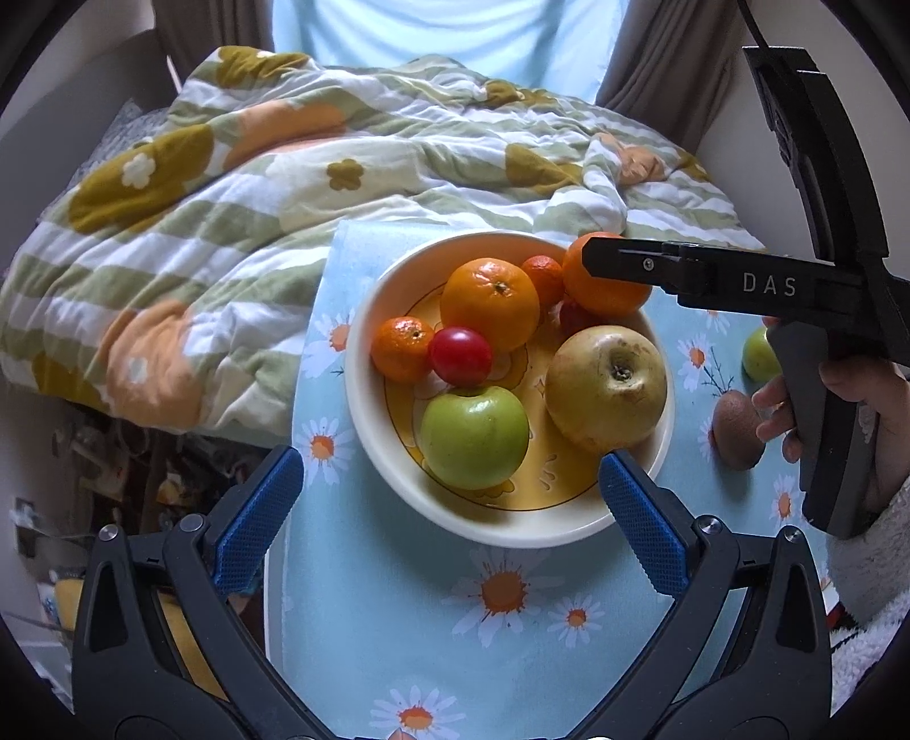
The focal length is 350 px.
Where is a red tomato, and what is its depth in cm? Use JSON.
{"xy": [459, 353], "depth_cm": 16.9}
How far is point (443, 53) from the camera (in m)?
0.984
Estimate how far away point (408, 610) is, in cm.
14.9
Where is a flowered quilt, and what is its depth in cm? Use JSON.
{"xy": [156, 299], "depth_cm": 41.0}
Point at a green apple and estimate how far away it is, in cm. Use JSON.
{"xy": [475, 432], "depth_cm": 14.7}
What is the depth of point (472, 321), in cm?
18.7
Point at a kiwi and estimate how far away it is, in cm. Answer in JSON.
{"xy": [734, 422], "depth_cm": 19.8}
